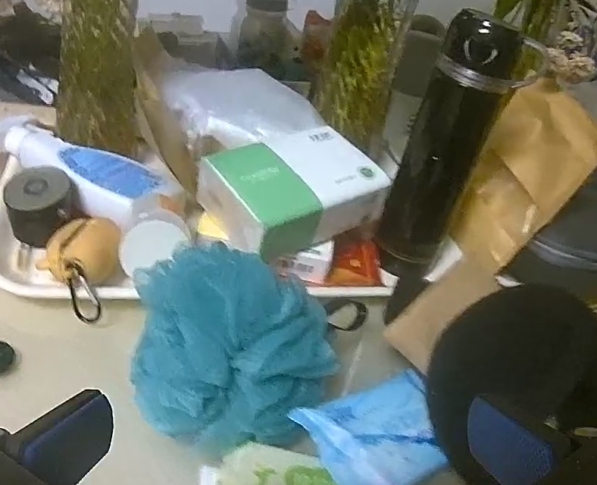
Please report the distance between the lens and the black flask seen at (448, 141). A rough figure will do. 17 inches.
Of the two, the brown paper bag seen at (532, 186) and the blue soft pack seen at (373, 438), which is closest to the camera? The blue soft pack.
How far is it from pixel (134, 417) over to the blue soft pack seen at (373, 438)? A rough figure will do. 6 inches.
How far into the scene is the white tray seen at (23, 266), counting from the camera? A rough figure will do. 16 inches.
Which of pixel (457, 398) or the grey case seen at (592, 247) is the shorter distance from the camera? Pixel (457, 398).
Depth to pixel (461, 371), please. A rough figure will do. 14 inches.
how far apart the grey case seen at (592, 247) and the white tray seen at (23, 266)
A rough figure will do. 20 inches.
